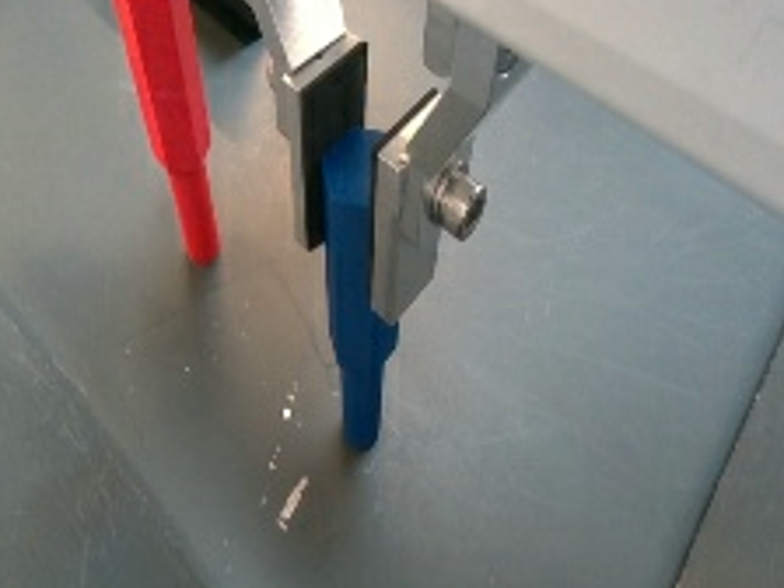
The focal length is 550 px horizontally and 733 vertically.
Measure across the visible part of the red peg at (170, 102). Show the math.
Actual size ≈ 2.0 cm
Opposite edges: (144, 109), (201, 94)
Size in the image = √((201 - 144)² + (109 - 94)²) = 59 px
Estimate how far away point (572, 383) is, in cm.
22.6
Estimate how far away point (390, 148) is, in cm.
11.9
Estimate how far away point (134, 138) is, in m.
0.28
